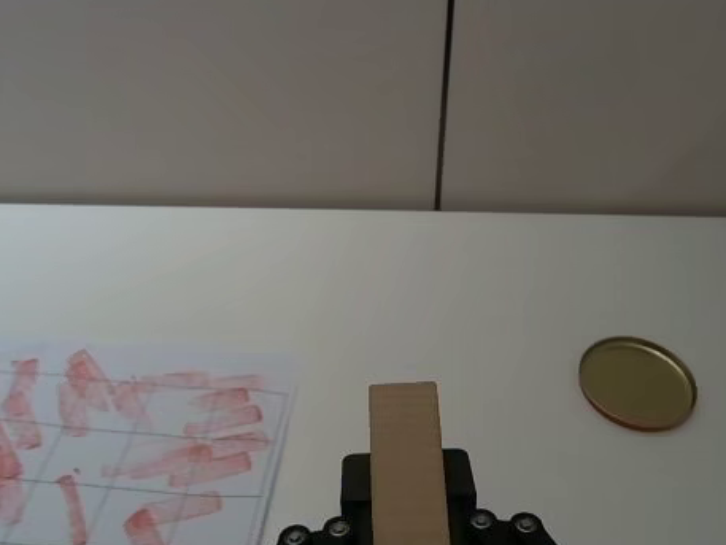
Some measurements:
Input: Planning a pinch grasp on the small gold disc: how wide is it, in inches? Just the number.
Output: 2.8
